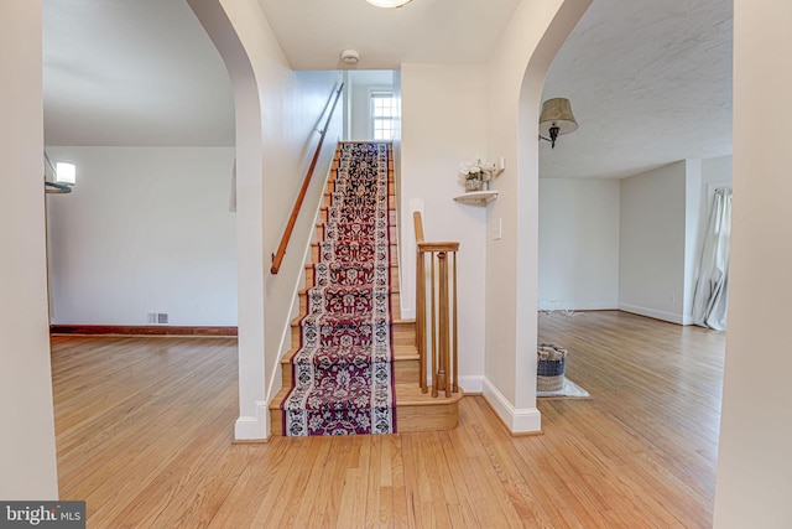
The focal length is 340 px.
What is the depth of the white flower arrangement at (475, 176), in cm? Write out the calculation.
Opposite edges: (459, 172), (496, 172)
Real size ≈ 25.9 cm
Apparent size = 496 - 459 = 37 px
Distance from the camera = focal length × real size / apparent size = 340 × 25.9 / 37 = 238.0 cm
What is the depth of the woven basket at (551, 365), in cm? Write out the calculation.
Opposite edges: (552, 344), (551, 392)
Real size ≈ 35.9 cm
Apparent size = √((552 - 551)² + (392 - 344)²) = 48 px
Distance from the camera = focal length × real size / apparent size = 340 × 35.9 / 48 = 254.3 cm
